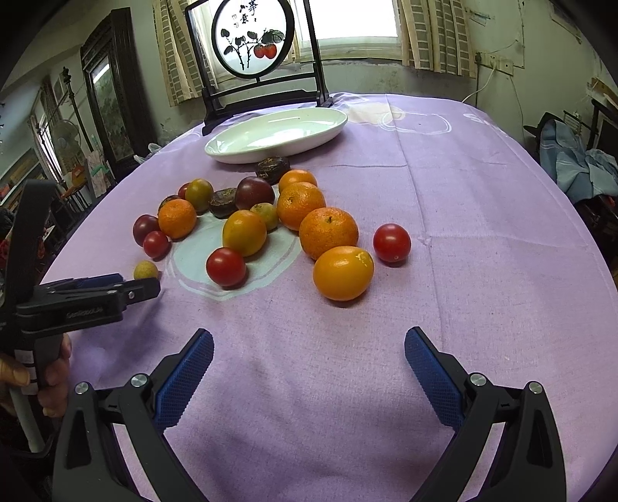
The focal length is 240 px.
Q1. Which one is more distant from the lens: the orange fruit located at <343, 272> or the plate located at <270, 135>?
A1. The plate.

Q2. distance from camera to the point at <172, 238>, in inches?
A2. 9.2 in.

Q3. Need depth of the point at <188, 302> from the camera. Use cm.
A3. 17.7 cm.

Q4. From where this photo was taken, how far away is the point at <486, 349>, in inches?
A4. 4.4 in.

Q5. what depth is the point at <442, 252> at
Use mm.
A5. 171 mm.

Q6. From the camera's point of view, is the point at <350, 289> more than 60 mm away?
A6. Yes.

